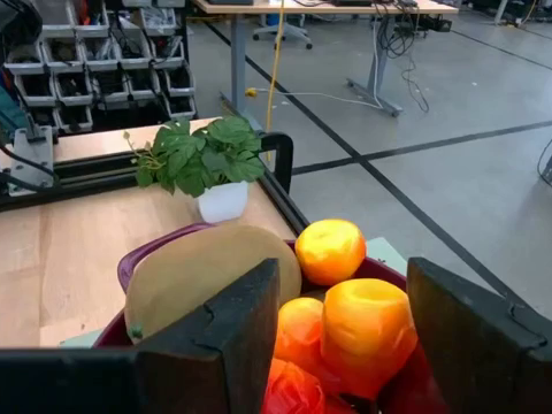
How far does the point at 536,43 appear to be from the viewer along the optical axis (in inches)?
194.40

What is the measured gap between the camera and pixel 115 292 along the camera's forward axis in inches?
16.81

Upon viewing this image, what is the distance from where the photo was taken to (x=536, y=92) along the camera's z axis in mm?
3471

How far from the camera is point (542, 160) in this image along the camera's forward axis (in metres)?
2.422

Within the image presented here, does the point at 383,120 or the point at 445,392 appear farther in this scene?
the point at 383,120

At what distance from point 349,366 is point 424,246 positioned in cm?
174.4

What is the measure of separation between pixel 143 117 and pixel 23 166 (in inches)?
64.58

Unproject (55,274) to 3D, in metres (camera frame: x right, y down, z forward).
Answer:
(-0.251, 0.077, 0.445)

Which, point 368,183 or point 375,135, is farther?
point 375,135

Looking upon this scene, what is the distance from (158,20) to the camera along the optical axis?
6.322 feet

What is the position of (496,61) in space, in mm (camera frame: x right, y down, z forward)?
(2609, -1726, 4189)

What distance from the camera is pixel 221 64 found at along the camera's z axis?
128.02 inches

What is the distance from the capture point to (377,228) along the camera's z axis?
5.893ft

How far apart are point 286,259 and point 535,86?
14.868 ft

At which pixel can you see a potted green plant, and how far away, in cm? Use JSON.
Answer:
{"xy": [201, 161], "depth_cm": 44.0}

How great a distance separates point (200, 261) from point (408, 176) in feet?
7.269

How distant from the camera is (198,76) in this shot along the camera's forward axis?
2.999 metres

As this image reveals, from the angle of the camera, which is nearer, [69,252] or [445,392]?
[445,392]
